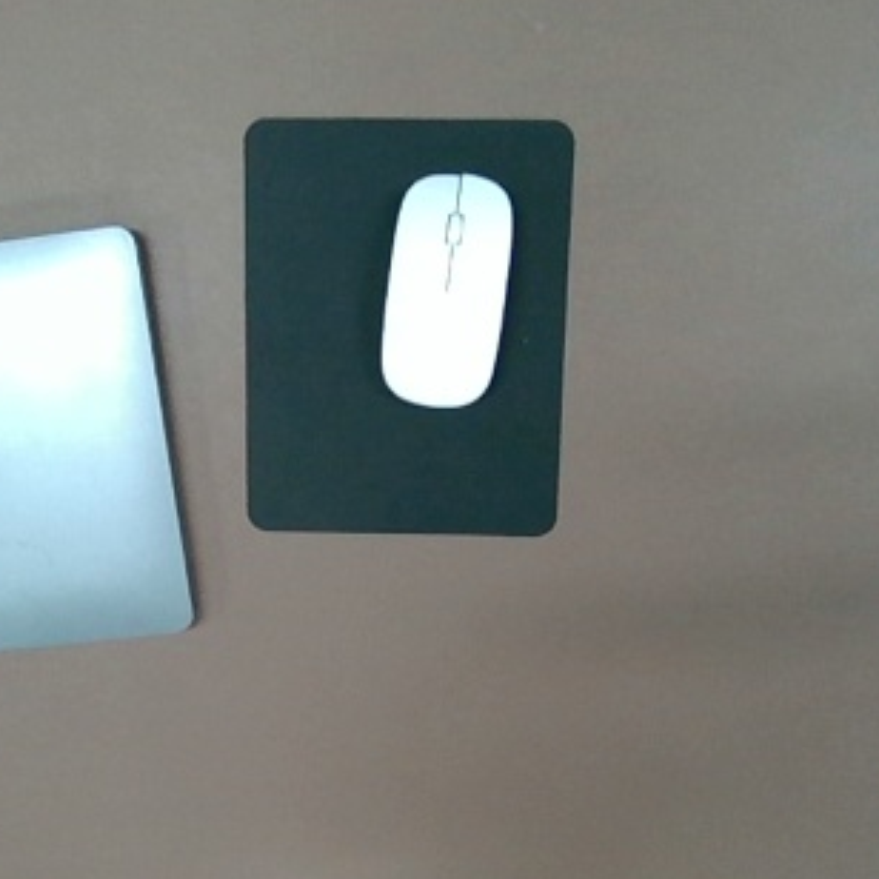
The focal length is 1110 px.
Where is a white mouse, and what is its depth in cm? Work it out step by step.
Location: (455, 238)
Edges: (432, 407), (460, 175)
Size in pixels = √((460 - 432)² + (407 - 175)²) = 234 px
Physical size ≈ 11.3 cm
Distance from the camera = focal length · physical size / size in pixels = 1110 · 11.3 / 234 = 53.6 cm
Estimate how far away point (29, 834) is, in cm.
64.0
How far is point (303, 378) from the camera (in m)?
0.578
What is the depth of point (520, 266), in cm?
56.2
